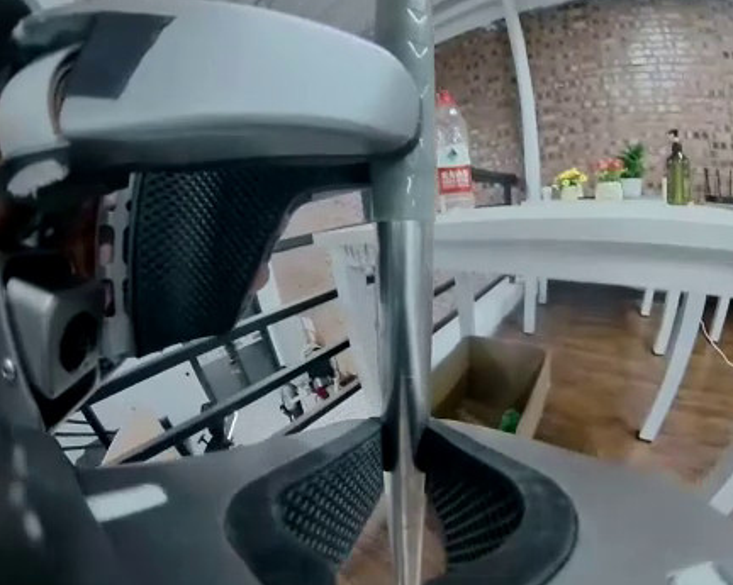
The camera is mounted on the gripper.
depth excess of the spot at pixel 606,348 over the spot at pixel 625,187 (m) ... 0.180
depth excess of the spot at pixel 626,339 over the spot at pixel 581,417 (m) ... 0.243
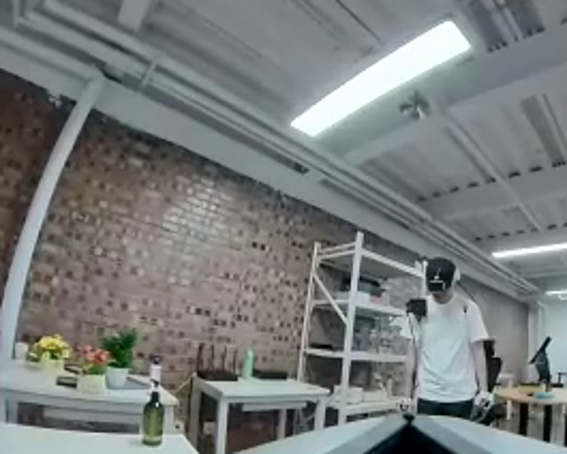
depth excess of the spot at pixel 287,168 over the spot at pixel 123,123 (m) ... 0.432
